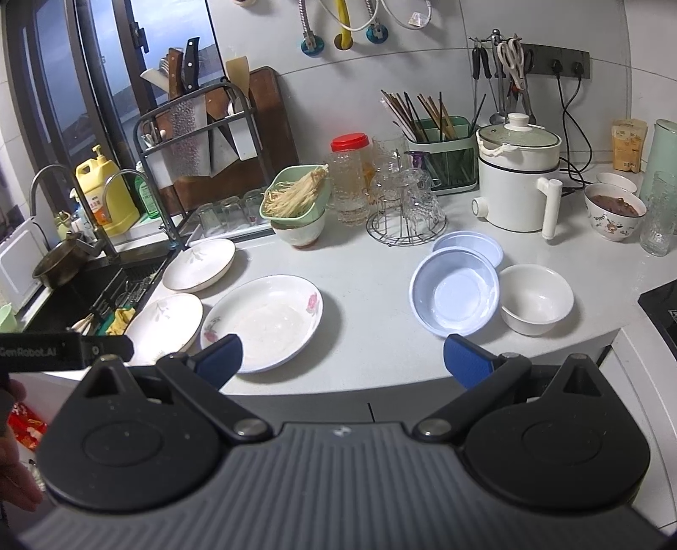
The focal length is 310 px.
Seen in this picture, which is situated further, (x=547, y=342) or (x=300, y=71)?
(x=300, y=71)

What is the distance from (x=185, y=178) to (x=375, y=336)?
2.102ft

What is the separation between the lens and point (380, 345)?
40.9 cm

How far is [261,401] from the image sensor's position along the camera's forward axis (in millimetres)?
377

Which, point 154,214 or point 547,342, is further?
point 154,214

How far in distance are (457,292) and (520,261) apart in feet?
0.549

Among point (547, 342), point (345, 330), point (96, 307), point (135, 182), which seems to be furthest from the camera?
point (135, 182)

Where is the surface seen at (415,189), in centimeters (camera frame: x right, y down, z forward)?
(12.8, -12.2, 53.1)

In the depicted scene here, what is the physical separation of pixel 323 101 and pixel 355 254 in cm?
39.8

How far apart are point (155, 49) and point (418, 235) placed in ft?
3.159

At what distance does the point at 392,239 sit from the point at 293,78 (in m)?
0.460

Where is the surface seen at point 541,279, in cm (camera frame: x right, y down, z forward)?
(28.9, 3.0, 39.0)

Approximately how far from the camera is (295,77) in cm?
66.3

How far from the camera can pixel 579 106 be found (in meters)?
0.643

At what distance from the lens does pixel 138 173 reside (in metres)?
0.667

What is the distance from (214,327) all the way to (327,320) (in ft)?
0.608

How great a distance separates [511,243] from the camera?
521mm

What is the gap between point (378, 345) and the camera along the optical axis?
1.342ft

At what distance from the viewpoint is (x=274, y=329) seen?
46.4 centimetres

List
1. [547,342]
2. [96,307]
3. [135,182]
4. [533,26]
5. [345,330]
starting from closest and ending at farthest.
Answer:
1. [547,342]
2. [345,330]
3. [533,26]
4. [96,307]
5. [135,182]

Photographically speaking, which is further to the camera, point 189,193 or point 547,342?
point 189,193

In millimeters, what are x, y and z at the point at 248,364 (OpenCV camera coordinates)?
(-134, 149, 411)

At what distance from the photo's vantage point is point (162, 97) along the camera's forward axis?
2.597 feet
